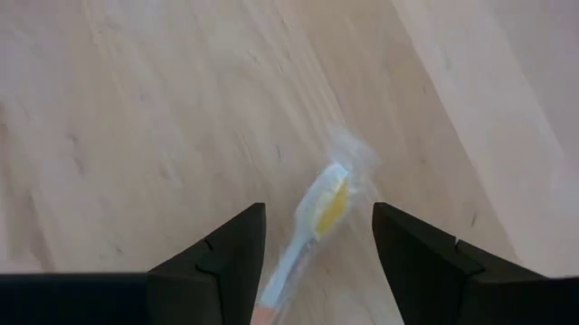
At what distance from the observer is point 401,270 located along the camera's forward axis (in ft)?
0.273

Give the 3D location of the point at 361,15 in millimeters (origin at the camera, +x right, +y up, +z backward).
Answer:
(35, 73, -142)

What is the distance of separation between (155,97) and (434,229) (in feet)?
0.401

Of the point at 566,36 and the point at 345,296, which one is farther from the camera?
the point at 566,36

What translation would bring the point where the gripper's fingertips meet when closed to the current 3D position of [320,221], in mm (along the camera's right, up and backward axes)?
(3, -7, -19)

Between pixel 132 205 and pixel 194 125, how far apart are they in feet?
0.141

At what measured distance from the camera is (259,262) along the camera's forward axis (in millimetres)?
91

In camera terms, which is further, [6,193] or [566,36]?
[566,36]

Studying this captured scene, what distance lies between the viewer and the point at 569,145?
141 millimetres

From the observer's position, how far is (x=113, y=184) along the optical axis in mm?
123

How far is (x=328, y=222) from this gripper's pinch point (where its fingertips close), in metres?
0.021

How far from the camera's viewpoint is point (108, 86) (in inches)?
5.06

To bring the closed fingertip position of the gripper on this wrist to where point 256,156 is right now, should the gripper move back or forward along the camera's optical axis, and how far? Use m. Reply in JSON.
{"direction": "forward", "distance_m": 0.020}

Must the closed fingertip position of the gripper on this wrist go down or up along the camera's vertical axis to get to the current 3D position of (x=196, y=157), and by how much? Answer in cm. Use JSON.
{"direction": "up", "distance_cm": 2.1}

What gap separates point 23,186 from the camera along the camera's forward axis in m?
0.120

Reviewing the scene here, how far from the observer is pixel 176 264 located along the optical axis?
61 millimetres

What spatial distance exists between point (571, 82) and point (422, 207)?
0.103 meters

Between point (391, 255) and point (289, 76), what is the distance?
0.089 metres

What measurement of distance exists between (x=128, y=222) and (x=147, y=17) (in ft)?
0.309

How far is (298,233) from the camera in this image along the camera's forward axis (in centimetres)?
12.6

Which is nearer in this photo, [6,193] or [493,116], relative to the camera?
[6,193]

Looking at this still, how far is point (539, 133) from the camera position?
0.141 meters

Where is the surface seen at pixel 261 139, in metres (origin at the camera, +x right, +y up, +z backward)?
(-0.013, 0.011, -0.131)

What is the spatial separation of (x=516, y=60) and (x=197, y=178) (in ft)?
0.547

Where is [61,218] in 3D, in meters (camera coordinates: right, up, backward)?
(-0.096, -0.023, -0.120)
